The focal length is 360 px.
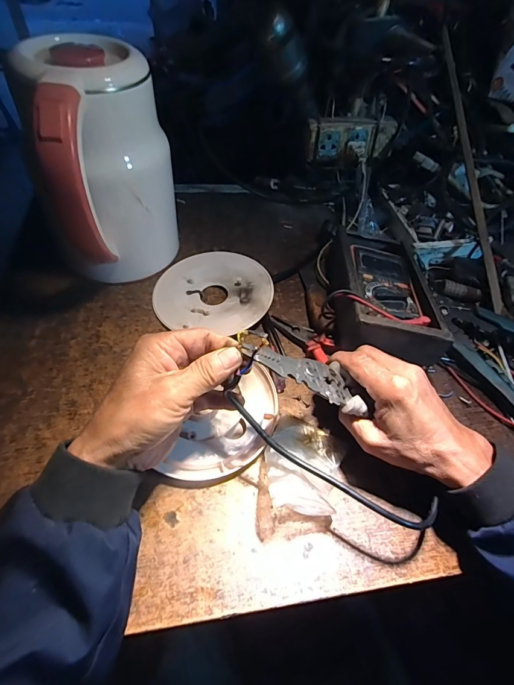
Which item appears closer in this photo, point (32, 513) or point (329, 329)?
point (32, 513)

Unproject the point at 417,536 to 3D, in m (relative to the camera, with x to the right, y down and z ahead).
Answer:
(0.144, 0.175, 0.323)

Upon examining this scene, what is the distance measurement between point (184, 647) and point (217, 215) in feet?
2.069

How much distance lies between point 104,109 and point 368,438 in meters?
0.400

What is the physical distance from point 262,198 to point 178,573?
55.2 centimetres

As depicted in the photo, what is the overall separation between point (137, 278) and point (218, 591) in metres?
0.359

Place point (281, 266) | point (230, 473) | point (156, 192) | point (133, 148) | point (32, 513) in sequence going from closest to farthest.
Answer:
point (32, 513) → point (230, 473) → point (133, 148) → point (156, 192) → point (281, 266)

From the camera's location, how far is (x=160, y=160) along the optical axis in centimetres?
42.0

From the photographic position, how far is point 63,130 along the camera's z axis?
0.286 meters

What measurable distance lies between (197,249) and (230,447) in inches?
11.94

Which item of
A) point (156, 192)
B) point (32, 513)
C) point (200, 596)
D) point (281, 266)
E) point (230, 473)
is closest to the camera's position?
point (32, 513)

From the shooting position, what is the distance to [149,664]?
0.480 meters

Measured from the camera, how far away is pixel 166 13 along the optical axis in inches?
78.19

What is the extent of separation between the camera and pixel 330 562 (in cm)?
30.5

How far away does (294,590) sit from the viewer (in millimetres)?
290

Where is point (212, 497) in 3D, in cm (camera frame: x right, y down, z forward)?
(-4.1, 14.0, 32.4)

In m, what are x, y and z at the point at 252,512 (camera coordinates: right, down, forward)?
(-0.004, 0.152, 0.321)

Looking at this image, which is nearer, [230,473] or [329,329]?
[230,473]

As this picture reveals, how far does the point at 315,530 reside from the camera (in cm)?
31.8

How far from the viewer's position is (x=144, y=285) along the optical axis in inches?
18.42

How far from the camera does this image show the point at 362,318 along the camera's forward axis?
0.362m

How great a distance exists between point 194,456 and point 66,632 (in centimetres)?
14.9

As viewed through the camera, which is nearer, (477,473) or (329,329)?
(477,473)
